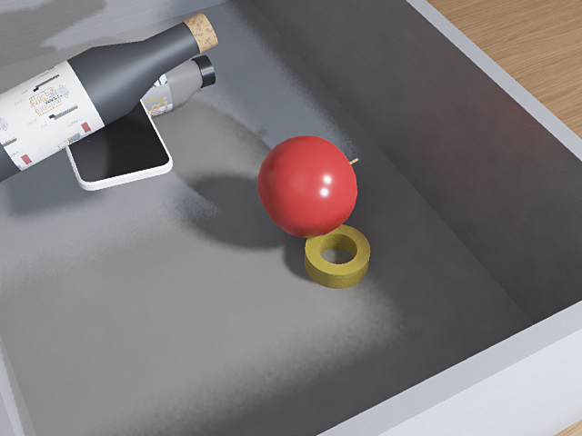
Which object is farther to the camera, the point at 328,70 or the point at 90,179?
the point at 328,70

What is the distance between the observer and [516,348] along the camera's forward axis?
417 millimetres

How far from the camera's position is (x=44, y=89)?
614 mm

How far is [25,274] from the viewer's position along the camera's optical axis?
0.647 meters

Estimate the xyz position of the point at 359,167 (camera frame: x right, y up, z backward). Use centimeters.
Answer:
(6.4, 4.7, -73.5)

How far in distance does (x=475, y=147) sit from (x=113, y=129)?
29.5 centimetres

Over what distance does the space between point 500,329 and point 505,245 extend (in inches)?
2.59

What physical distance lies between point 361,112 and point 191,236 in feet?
0.688

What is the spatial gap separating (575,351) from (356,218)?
0.909 feet

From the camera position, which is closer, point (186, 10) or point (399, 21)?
point (399, 21)

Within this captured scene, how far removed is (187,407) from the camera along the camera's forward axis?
22.54 inches

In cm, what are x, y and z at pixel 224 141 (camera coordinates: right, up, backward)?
(-6.4, 7.3, -75.4)

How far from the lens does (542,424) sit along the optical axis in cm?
52.9

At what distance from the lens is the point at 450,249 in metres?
0.674

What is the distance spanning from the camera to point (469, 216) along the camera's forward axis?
65.3 cm

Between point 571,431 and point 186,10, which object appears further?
point 186,10

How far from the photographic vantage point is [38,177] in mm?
718

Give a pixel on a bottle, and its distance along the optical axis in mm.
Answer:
[90, 92], 618 mm
